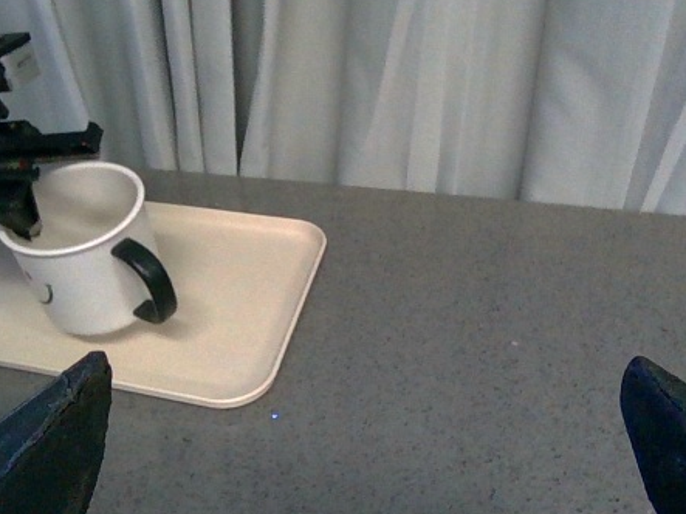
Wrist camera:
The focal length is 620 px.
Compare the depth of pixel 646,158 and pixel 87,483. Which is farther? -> pixel 646,158
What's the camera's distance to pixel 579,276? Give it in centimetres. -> roughly 53.9 centimetres
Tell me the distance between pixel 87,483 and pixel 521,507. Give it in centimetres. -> roughly 31.4 centimetres
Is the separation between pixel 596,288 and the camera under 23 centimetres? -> no
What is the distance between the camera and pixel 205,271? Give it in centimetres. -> roughly 53.4 centimetres
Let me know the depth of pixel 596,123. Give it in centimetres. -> roughly 56.5 centimetres
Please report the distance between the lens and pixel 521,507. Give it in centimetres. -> roughly 35.3 centimetres
